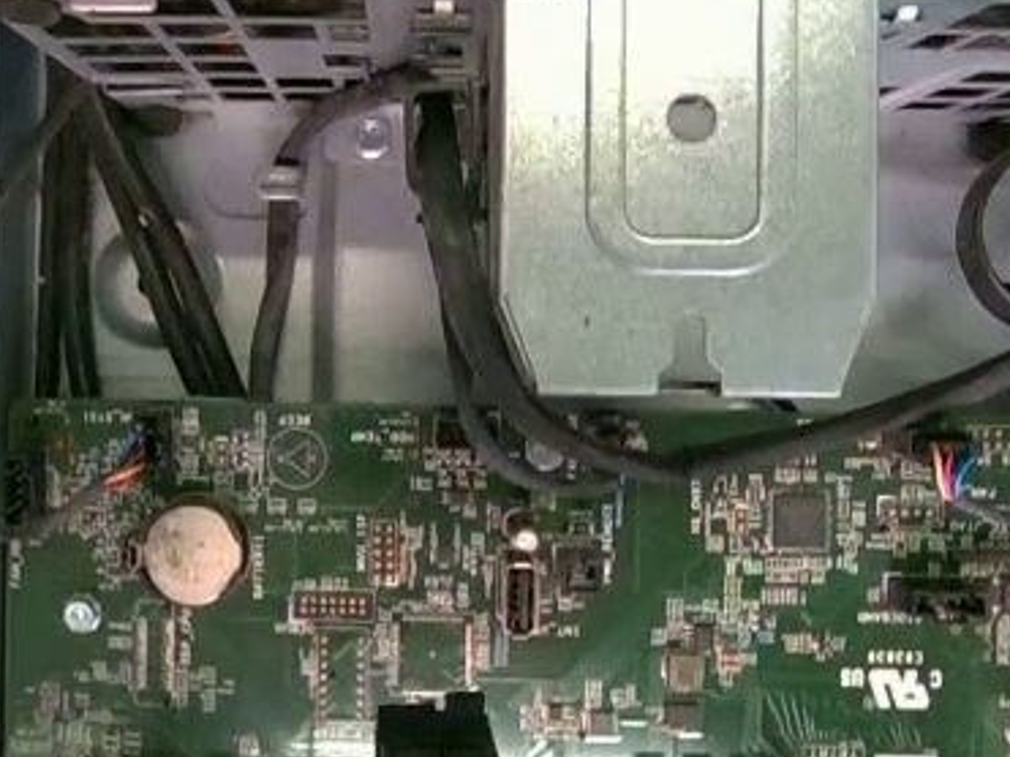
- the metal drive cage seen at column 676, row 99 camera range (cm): 13.8
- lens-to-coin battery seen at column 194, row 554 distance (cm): 21.6
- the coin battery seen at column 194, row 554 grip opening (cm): 2.1
